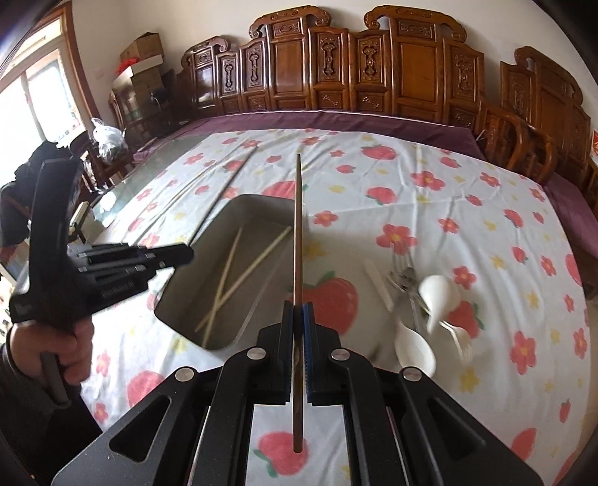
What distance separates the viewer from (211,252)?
30.1 cm

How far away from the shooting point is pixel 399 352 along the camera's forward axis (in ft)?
0.665

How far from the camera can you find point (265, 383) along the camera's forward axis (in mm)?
69

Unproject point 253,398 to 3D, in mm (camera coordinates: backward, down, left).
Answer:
(-65, 49, 15)

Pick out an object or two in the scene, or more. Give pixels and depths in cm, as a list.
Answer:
- tray (213, 226): 29.6 cm

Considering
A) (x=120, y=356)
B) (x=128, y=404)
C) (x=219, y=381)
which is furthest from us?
(x=120, y=356)

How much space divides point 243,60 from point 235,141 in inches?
39.76

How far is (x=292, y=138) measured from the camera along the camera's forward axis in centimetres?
56.6

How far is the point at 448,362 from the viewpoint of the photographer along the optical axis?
0.182m

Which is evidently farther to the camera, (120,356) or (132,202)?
(132,202)

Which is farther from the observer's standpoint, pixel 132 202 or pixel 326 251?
pixel 132 202

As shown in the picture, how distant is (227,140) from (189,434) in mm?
752

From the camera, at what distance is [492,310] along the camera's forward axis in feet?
0.664

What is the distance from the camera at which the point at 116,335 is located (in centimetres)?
25.2

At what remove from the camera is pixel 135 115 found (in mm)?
1283

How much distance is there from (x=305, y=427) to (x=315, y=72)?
4.560 ft

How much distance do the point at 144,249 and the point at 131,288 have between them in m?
0.069

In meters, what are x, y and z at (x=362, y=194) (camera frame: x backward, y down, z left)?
(-0.368, -0.096, -0.109)
